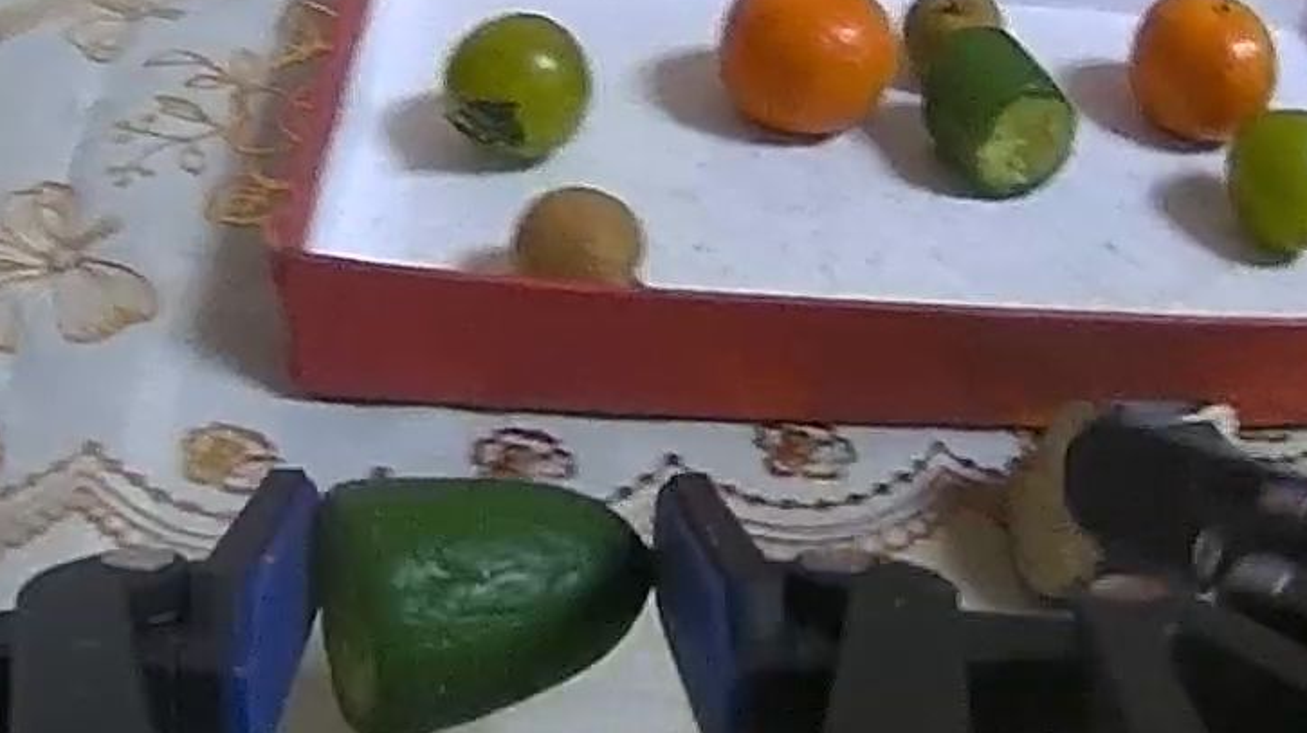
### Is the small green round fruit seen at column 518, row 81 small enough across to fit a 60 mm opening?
Yes.

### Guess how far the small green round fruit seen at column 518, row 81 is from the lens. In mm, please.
302 mm.

